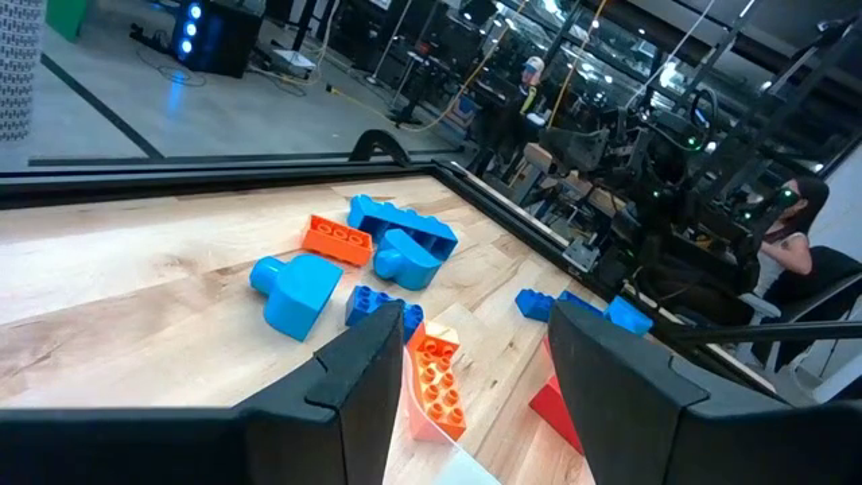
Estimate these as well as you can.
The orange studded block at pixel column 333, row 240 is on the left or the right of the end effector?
left

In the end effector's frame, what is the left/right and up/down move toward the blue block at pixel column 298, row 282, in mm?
left 100, down 63

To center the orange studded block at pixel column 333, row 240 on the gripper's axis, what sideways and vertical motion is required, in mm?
left 96, down 65

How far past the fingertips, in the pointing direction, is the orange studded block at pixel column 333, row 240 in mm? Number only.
247

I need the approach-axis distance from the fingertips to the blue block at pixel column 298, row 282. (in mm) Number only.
161

